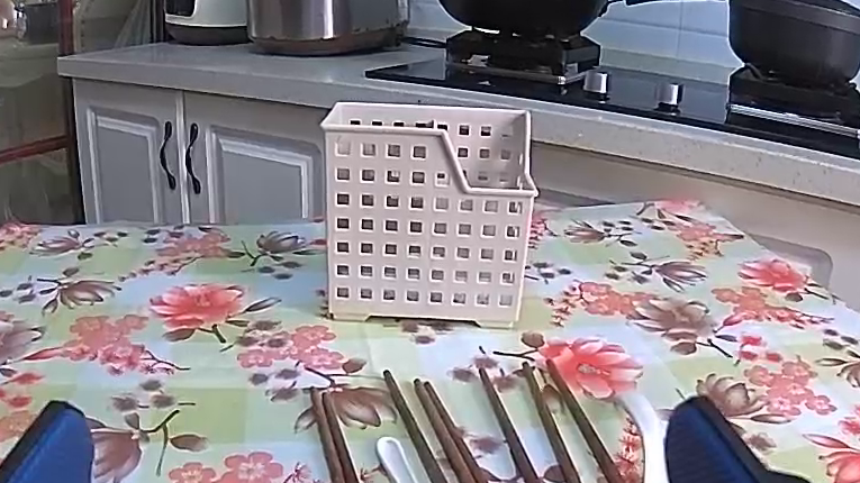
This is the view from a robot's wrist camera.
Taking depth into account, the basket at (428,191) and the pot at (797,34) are 68.4 centimetres apart.
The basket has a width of 14.1 centimetres.
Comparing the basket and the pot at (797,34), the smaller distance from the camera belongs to the basket.
